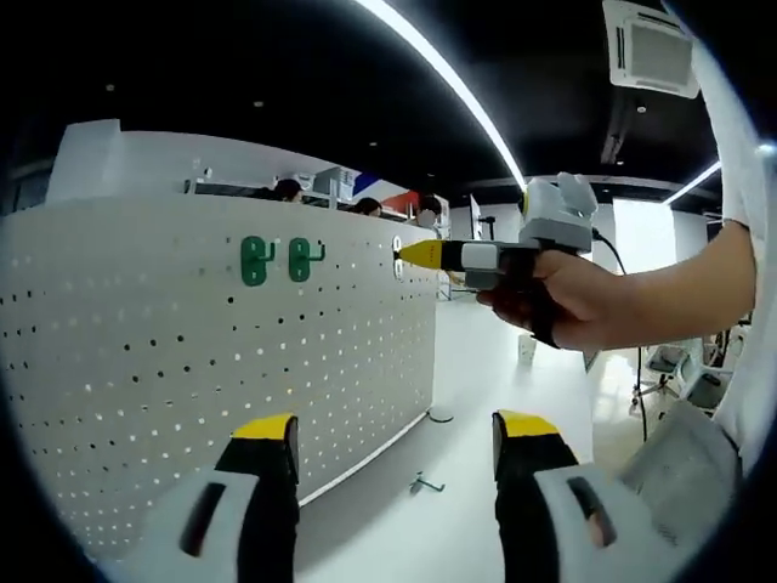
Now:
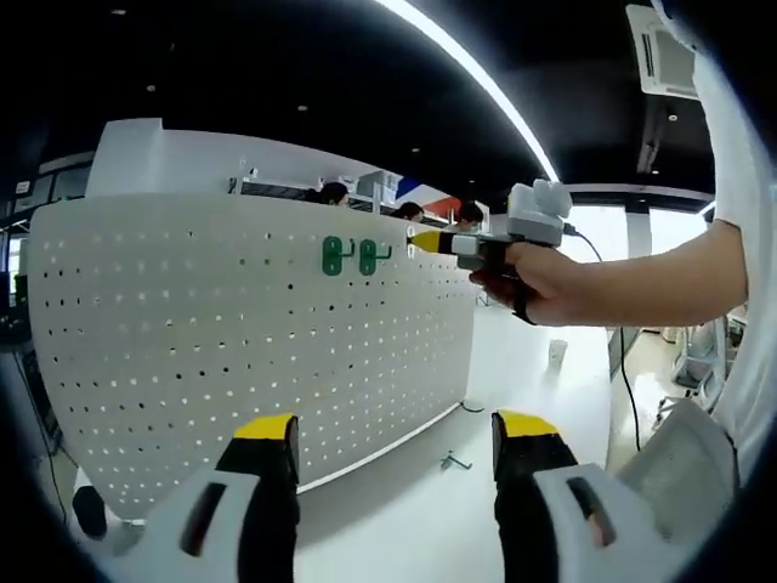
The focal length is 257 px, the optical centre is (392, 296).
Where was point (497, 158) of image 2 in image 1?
[457, 151]
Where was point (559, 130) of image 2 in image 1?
[520, 122]
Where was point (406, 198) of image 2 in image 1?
[363, 194]
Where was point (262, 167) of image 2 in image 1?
[216, 166]
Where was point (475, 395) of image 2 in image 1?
[441, 402]
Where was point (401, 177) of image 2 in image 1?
[358, 173]
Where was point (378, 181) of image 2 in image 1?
[334, 177]
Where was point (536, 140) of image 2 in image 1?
[497, 132]
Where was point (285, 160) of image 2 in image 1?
[241, 159]
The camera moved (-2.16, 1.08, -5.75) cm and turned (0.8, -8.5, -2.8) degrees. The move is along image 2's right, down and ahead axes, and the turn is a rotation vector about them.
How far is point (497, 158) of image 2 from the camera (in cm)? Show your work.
In image 1: (457, 151)
Lens distortion: too large to triangulate
Depth by eye ≈ 327.1 cm
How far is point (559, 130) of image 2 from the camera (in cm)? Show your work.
In image 1: (520, 122)
Lens distortion: too large to triangulate
Depth by eye ≈ 227.3 cm
